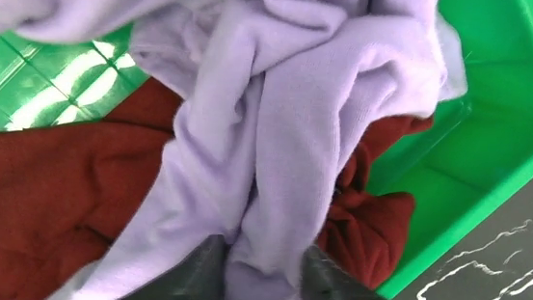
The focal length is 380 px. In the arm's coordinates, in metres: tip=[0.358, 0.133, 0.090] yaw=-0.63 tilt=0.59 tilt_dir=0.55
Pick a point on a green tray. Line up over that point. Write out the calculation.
Green tray: pixel (492, 139)
Where the gripper would land: (260, 250)
Offset right in the picture ≈ 0.143 m
Offset up in the picture ≈ 0.034 m
Picture right, in the arm's axes = (cos(yaw), sin(yaw)) = (cos(-0.63), sin(-0.63)) = (0.808, -0.589)
Picture up, in the arm's axes = (-sin(yaw), cos(yaw)) = (0.589, 0.808)
Move = offset right · picture right + offset up · picture up = 0.143 · (0.808, -0.589) + 0.034 · (0.589, 0.808) = (0.136, -0.057) m
New position = tip + move = (0.358, 0.133) + (0.136, -0.057) = (0.494, 0.076) m
Length of the move = √(0.136² + (-0.057)²) = 0.147 m
Lined up to begin with (within 0.02 m)? 0.147 ≥ 0.02, so no
